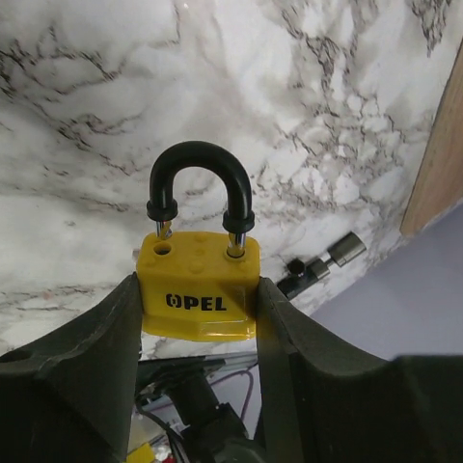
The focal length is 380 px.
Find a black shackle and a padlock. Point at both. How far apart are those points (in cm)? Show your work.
Black shackle: at (209, 156), depth ≈ 11.0 cm
Padlock: at (199, 277), depth ≈ 13.0 cm
Offset across the image ≈ 3.7 cm
Depth offset = 13.0 − 11.0 = 2.0 cm
Straight-line distance = √(offset across the image² + depth offset²) = √(3.7² + 2.0²) = 4.2 cm
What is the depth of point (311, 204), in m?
0.342
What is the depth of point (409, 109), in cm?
29.8
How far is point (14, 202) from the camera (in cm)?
16.8
